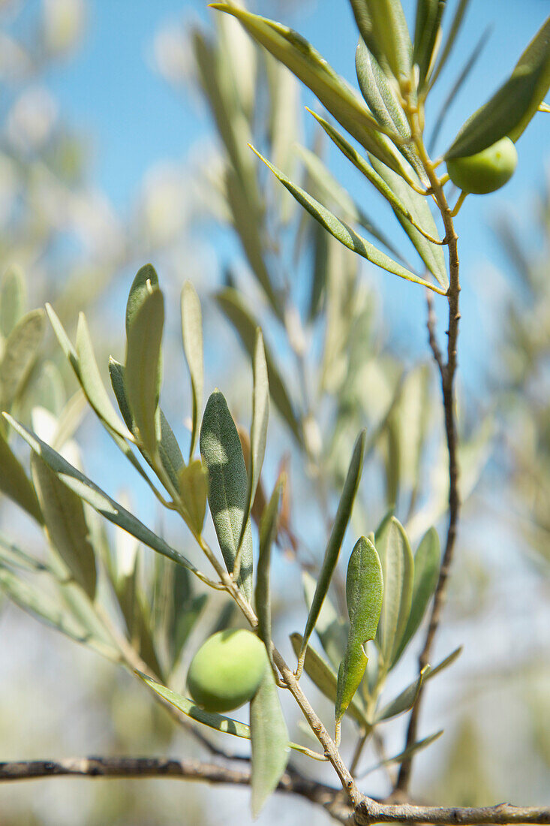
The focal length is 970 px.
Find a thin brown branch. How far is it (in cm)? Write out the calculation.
Position in the image: (450, 444)
Edge pixels: (405, 791), (420, 137)
Apparent size = sqrt((420 - 405)^2 + (791 - 137)^2) = 654 px
True size: about 16.0 cm
Depth = focal length * true size / apparent size = 970 * 16.0 / 654 = 23.7 cm
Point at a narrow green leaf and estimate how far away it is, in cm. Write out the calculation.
Position in the image: (256, 424)
Edge pixels: (238, 545), (259, 327)
Apparent size = sqrt((259 - 238)^2 + (545 - 327)^2) = 219 px
True size: about 4.3 cm
Depth = focal length * true size / apparent size = 970 * 4.3 / 219 = 19.0 cm
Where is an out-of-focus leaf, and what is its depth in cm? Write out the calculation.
Position in the image: (336, 536)
Edge pixels: (302, 655), (364, 432)
Apparent size = sqrt((364 - 302)^2 + (655 - 432)^2) = 231 px
True size: about 4.6 cm
Depth = focal length * true size / apparent size = 970 * 4.6 / 231 = 19.3 cm
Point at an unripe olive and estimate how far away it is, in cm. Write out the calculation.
Position in the image: (227, 670)
Edge pixels: (199, 704), (254, 634)
Apparent size = sqrt((254 - 199)^2 + (704 - 634)^2) = 89 px
True size: about 1.7 cm
Depth = focal length * true size / apparent size = 970 * 1.7 / 89 = 18.5 cm
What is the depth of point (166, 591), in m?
0.312
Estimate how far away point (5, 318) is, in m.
0.290
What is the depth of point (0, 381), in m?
0.268
